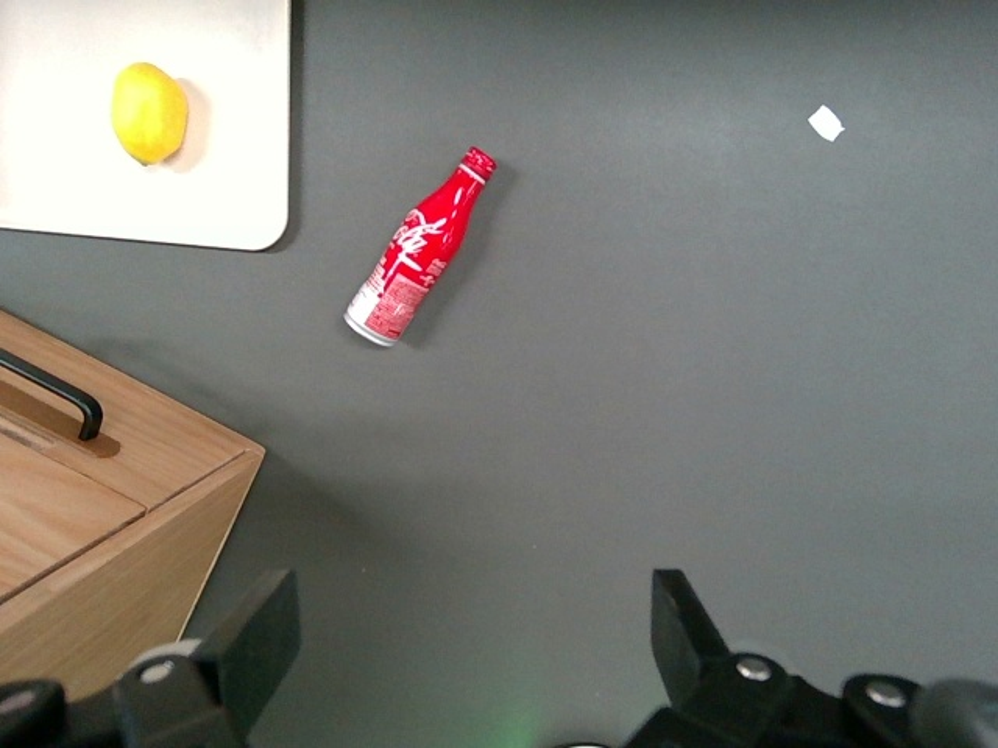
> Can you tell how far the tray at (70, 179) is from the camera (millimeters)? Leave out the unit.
561
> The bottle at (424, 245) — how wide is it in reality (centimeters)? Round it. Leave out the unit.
5
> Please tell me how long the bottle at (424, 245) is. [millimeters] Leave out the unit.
186
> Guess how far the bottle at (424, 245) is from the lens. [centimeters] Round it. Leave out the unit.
50
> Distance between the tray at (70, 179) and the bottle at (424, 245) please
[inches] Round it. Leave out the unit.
14
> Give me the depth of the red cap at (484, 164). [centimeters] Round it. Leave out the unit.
50
